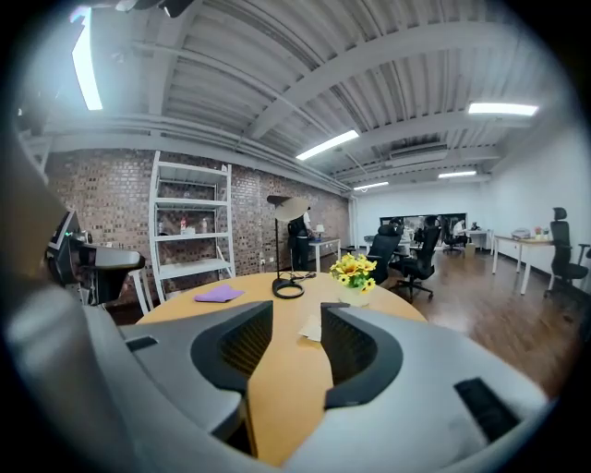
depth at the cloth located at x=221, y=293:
0.56 meters
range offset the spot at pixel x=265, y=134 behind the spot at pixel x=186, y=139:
0.71 meters
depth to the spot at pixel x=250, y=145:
2.22 meters
